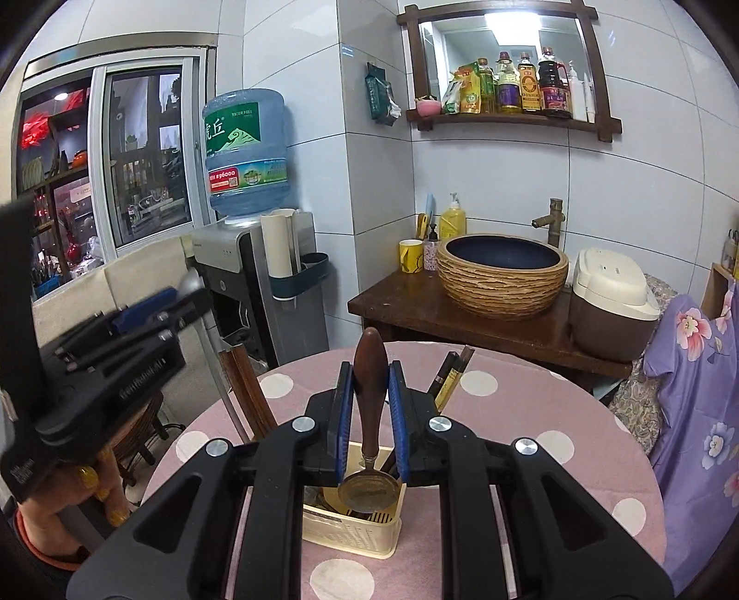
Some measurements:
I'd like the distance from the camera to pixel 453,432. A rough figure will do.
7 cm.
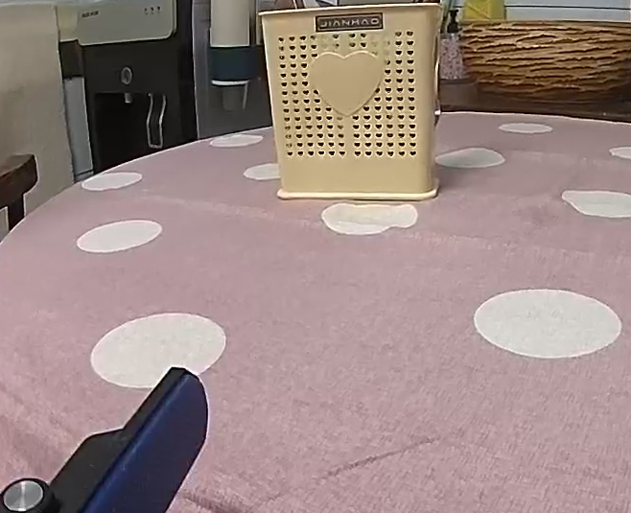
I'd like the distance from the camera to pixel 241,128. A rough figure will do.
114 cm.
